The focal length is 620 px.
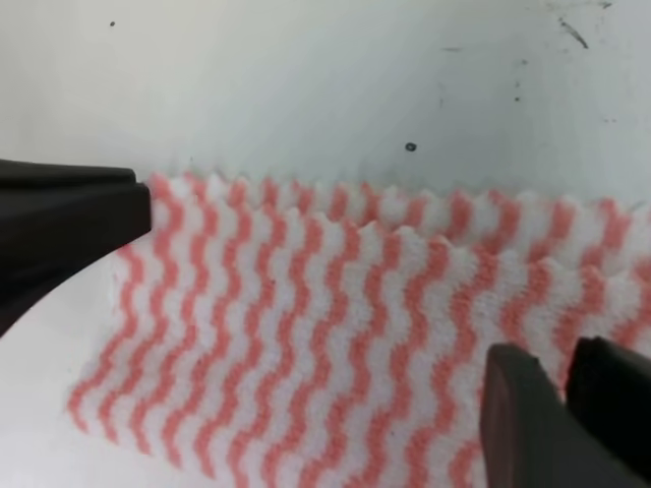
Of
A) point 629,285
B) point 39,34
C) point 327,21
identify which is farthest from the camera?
point 39,34

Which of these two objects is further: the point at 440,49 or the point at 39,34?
the point at 39,34

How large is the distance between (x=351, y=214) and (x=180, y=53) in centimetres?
11.9

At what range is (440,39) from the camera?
21.4cm

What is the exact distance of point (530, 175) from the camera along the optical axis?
0.628ft

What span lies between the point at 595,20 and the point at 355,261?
0.103m

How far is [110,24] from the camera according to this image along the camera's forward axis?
0.298 m

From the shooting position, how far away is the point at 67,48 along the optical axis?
0.310 meters

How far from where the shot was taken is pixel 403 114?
0.708 feet

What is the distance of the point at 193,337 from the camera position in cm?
23.3

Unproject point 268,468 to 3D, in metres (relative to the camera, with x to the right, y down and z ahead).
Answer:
(-0.015, 0.068, 0.206)

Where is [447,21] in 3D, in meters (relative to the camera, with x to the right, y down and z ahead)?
(0.046, -0.083, 0.214)

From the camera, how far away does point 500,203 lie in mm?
190

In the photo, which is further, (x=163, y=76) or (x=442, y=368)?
(x=163, y=76)

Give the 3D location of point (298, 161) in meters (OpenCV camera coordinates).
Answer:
(-0.006, -0.038, 0.232)

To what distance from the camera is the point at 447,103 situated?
20.9cm

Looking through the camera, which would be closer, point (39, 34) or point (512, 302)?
point (512, 302)

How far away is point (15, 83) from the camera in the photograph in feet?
1.064

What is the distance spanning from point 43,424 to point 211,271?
0.111m

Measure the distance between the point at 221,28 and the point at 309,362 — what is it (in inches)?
5.86

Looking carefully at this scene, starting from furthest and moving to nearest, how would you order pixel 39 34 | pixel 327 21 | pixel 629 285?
pixel 39 34, pixel 327 21, pixel 629 285

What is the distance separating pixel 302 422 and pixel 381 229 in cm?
6.9
